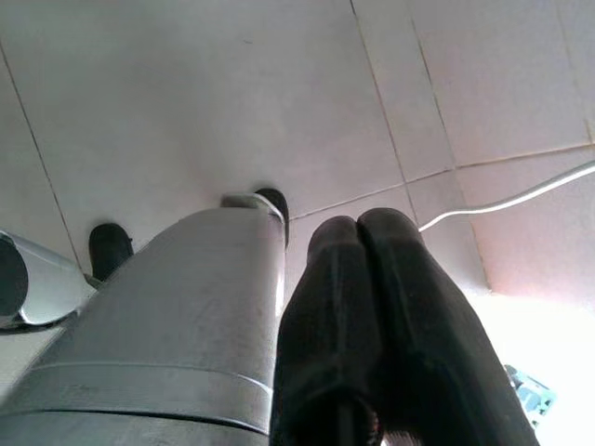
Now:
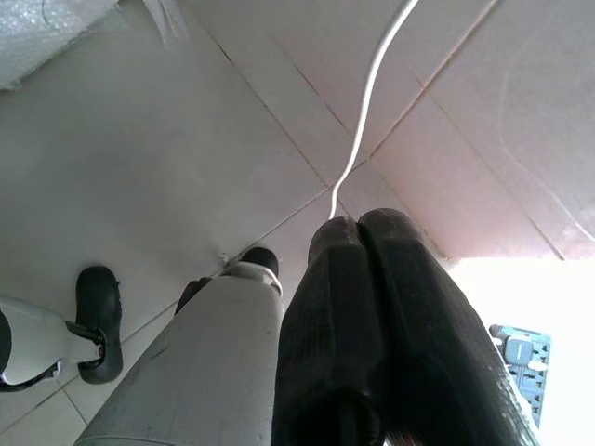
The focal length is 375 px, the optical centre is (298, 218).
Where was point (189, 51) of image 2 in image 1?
out of view
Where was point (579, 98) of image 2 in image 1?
out of view
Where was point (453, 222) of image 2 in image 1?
[522, 268]
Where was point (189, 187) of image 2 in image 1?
[268, 135]
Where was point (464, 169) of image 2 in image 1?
[579, 239]
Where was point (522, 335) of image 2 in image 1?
[533, 386]
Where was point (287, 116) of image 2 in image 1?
[391, 95]
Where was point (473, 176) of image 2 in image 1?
[587, 250]
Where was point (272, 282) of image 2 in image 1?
hidden
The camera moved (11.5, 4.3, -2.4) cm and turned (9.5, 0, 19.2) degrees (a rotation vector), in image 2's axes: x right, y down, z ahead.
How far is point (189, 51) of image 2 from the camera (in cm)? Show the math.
Same point in image 1: out of view, so can't triangulate
Depth: about 67.1 cm
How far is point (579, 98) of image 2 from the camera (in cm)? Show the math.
Same point in image 1: out of view, so can't triangulate
Depth: about 24.7 cm
